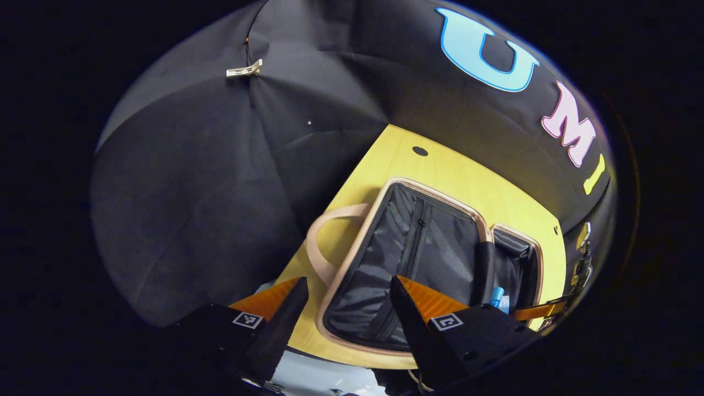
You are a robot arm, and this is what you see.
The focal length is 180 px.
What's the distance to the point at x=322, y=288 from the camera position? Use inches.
8.9

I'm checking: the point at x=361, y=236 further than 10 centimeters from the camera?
Yep

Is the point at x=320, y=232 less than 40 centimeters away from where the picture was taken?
Yep

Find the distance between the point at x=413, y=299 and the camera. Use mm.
100

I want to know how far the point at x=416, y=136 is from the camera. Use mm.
595

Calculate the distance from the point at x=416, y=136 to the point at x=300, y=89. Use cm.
44.4

